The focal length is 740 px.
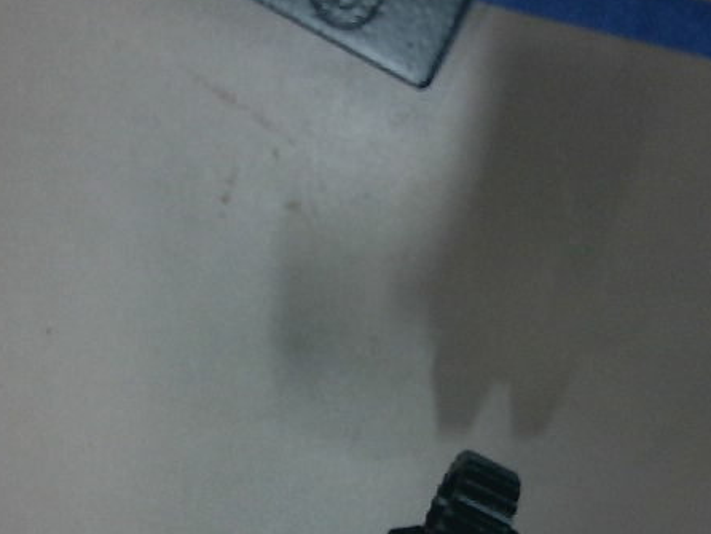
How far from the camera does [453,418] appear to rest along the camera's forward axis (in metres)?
0.180

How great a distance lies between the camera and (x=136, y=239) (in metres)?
0.173

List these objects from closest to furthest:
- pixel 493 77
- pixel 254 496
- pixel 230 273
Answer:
pixel 493 77 < pixel 230 273 < pixel 254 496

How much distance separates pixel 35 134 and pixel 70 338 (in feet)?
0.162

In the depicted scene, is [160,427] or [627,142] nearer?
[627,142]

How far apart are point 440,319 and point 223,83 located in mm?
70

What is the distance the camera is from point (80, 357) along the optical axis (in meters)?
0.186

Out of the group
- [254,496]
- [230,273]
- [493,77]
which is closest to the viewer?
[493,77]

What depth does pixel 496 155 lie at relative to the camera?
6.21 inches

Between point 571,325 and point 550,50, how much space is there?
2.41 inches

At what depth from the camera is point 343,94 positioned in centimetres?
15.7

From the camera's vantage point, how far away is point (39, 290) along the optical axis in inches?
7.12

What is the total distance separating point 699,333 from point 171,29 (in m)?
0.133

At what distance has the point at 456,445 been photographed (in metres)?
0.182

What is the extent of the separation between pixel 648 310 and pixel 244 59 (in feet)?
0.342

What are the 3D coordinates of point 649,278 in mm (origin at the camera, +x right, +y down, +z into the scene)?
(66, 2, 163)

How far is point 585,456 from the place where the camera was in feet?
0.590

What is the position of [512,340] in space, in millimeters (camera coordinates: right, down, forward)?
(37, 17, 171)

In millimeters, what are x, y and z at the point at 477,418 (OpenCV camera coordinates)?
(30, 37, 179)

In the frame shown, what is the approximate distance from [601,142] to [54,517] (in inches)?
6.75

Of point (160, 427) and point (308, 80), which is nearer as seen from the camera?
point (308, 80)

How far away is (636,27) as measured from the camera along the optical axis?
0.481 ft

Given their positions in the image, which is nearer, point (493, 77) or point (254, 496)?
point (493, 77)
